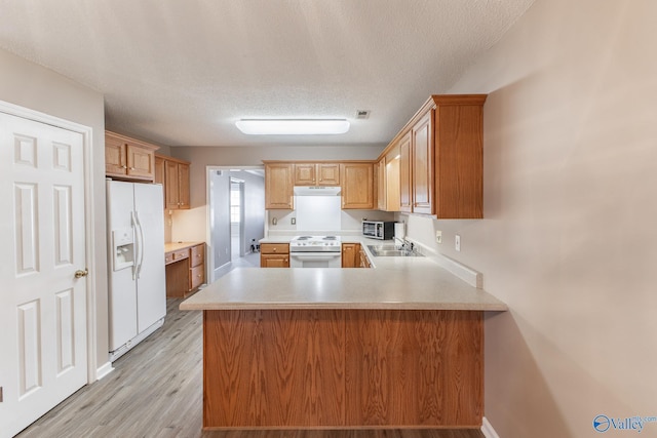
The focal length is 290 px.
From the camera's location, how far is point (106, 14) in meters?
1.53

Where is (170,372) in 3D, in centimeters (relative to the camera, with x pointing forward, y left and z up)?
(266, 142, -139)

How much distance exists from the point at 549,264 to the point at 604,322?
0.31 meters

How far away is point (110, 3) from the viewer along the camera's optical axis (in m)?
1.44

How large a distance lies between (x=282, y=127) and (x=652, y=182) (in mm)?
3129

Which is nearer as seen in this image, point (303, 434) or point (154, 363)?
point (303, 434)

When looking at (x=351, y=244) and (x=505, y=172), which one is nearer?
(x=505, y=172)

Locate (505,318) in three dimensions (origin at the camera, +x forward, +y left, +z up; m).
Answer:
(1.67, -1.01, -0.57)

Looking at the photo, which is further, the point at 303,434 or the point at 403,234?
the point at 403,234

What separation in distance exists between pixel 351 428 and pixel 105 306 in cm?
235

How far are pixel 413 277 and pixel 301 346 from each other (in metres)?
0.97

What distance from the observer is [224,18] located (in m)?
1.56

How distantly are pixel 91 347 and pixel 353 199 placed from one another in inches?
142

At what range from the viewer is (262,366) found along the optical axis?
1952 mm

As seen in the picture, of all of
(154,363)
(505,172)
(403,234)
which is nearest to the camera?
(505,172)

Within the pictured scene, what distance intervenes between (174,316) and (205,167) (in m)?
2.39

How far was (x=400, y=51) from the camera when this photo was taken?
1.92 meters

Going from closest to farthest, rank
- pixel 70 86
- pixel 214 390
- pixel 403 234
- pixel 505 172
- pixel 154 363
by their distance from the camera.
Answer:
pixel 505 172
pixel 214 390
pixel 70 86
pixel 154 363
pixel 403 234

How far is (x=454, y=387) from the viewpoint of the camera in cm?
195

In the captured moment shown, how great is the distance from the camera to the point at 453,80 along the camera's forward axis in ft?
7.70

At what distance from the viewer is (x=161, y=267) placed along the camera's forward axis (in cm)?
355

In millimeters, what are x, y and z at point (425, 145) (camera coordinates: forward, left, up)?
(2010, -663, 505)

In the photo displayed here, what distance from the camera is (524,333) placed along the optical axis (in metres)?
1.50
